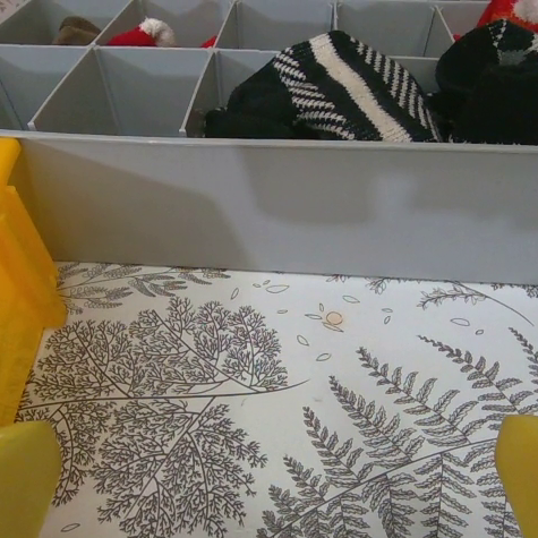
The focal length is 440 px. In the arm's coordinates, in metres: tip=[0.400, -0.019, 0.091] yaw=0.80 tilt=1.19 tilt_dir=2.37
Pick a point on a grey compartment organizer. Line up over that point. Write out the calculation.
Grey compartment organizer: at (127, 186)
Spot straight below the gripper: (279, 531)
Error right in the picture ≈ -0.060 m
Error up in the picture ≈ 0.115 m
Picture right, in the arm's axes = (cos(yaw), sin(yaw)) = (cos(0.80), sin(0.80)) = (0.697, 0.717)
Picture up, in the arm's axes = (-sin(yaw), cos(yaw)) = (-0.717, 0.697)
Move = error right × picture right + error up × picture up = -0.060 × (0.697, 0.717) + 0.115 × (-0.717, 0.697) = (-0.124, 0.037) m
Target = tip + move = (0.400, -0.019) + (-0.124, 0.037) = (0.276, 0.018) m
Length of the move = √((-0.124)² + 0.037²) = 0.129 m
Lined up before moving (within 0.02 m)? 0.129 ≥ 0.02, so no
